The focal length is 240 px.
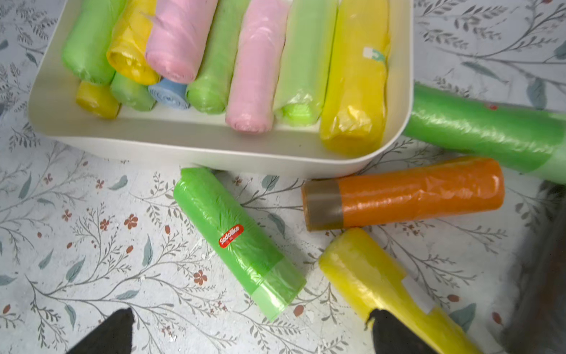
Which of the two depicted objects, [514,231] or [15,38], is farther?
[15,38]

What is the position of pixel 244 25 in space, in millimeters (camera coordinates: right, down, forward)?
(-43, -150, 260)

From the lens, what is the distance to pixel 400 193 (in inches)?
8.06

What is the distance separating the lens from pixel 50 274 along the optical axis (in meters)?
0.252

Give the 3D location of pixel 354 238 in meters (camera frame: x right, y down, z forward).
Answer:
(0.056, 0.047, 0.203)

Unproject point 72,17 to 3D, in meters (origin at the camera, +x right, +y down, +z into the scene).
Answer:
(-0.244, -0.172, 0.258)

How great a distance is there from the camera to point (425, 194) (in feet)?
0.665

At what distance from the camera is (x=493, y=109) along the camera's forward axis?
0.224m

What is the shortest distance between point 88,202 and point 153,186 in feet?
0.293

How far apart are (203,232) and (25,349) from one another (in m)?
0.249

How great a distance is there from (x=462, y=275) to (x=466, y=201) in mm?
66

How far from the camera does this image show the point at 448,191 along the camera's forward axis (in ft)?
0.664

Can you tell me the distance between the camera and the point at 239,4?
0.263 m

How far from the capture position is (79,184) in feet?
0.924

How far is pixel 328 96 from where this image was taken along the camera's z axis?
9.41 inches

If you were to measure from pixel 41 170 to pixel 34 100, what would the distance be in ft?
0.376

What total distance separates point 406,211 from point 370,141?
0.200 feet

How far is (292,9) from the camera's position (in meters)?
0.265

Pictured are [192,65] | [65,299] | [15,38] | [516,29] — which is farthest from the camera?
[15,38]

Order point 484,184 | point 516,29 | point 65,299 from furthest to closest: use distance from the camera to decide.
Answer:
1. point 516,29
2. point 65,299
3. point 484,184

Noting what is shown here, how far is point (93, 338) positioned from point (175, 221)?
19.9cm

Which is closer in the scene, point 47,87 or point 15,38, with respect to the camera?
point 47,87

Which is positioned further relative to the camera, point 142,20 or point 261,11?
point 261,11
